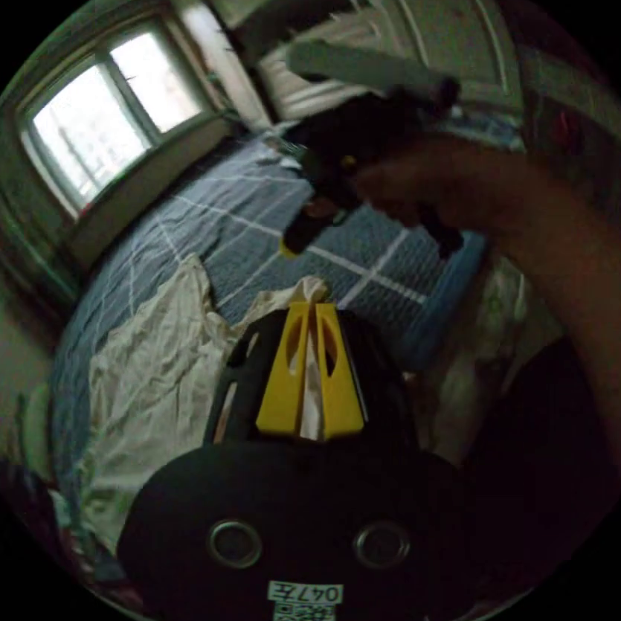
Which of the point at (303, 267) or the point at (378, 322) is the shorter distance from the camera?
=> the point at (378, 322)
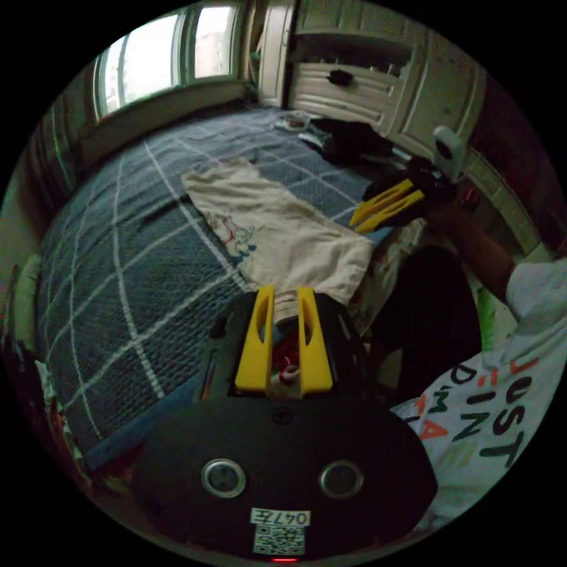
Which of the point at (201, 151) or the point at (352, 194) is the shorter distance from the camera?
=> the point at (352, 194)
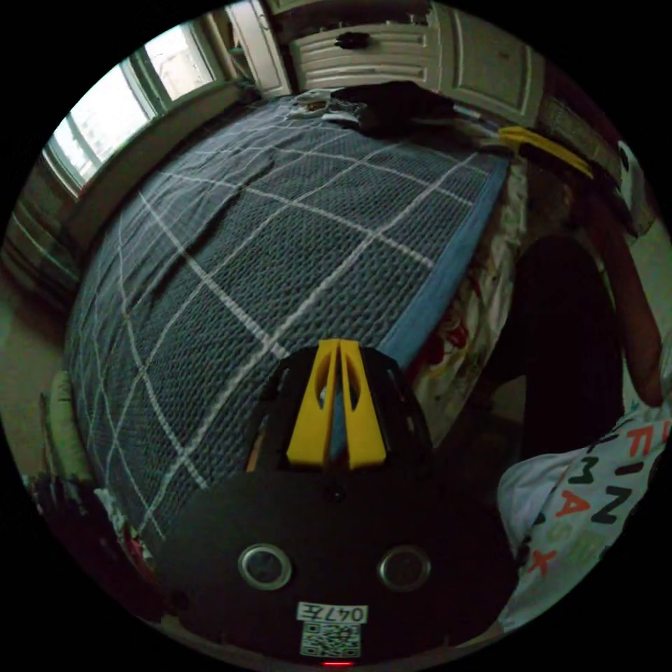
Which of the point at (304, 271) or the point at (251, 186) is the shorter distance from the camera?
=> the point at (304, 271)
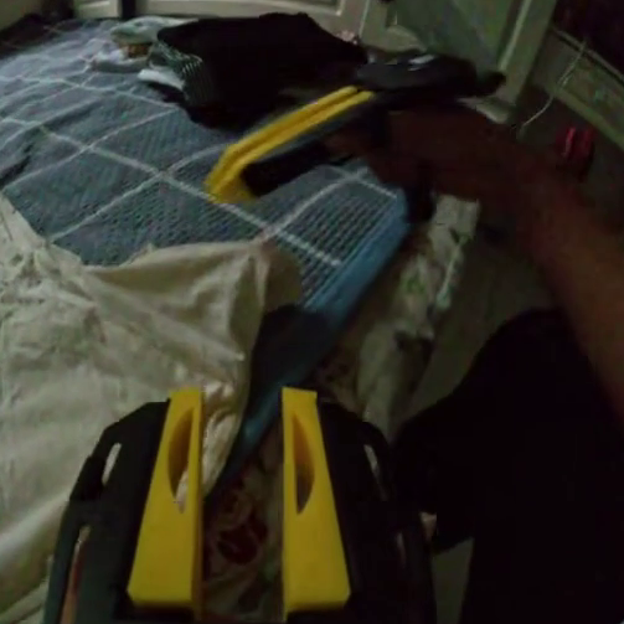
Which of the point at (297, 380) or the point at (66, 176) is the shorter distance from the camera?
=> the point at (297, 380)
